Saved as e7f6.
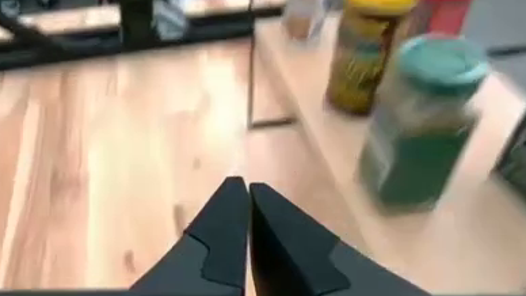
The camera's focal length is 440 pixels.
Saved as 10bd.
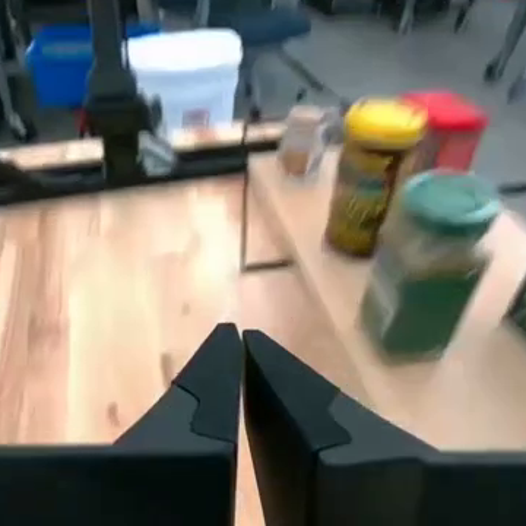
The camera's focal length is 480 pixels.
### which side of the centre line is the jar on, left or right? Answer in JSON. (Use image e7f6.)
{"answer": "right"}

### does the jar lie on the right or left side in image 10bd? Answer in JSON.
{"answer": "right"}

